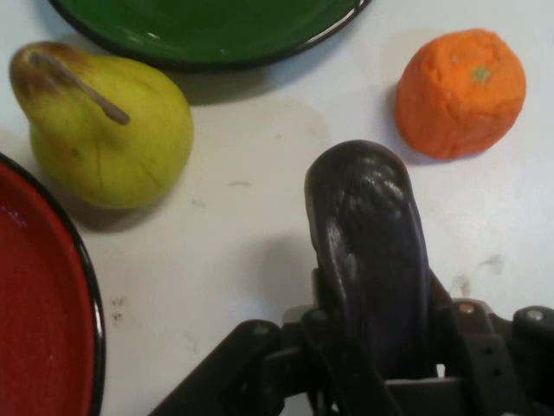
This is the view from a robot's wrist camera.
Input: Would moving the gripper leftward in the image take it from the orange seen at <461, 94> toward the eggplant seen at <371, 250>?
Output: yes
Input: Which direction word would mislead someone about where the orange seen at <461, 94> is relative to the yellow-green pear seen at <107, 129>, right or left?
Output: left
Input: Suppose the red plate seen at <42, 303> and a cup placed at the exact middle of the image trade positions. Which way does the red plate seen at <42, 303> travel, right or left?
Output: right
